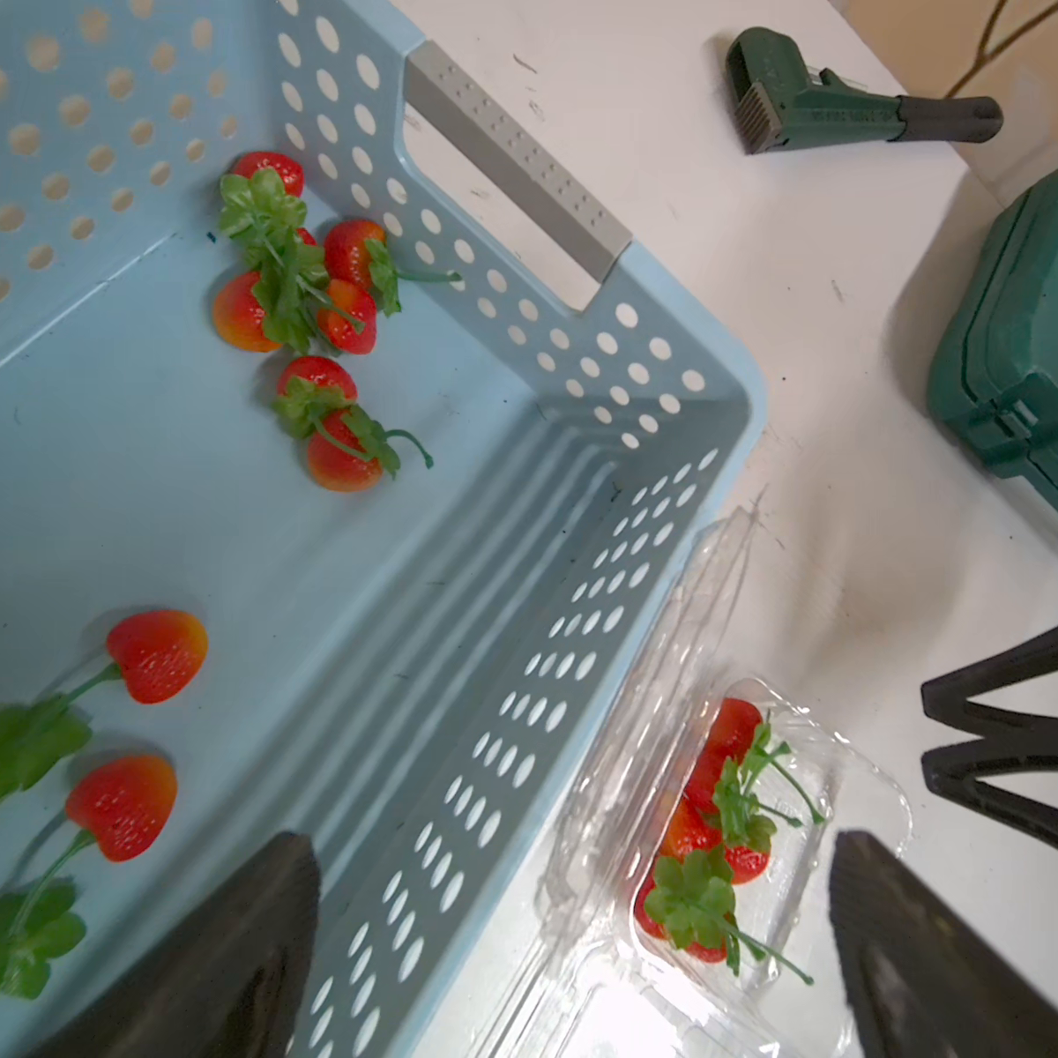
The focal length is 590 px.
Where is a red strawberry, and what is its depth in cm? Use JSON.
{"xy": [122, 799], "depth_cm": 16.6}
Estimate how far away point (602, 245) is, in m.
0.174
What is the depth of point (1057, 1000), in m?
0.275
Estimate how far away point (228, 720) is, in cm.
18.8
